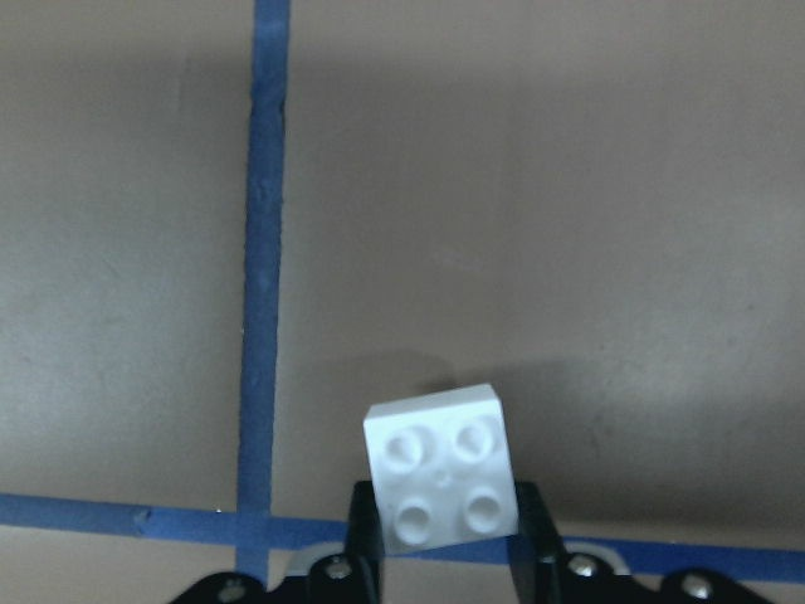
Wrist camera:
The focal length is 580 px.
The block is at a depth of 0.147m.
Side to side, the width of the block is about 0.035m.
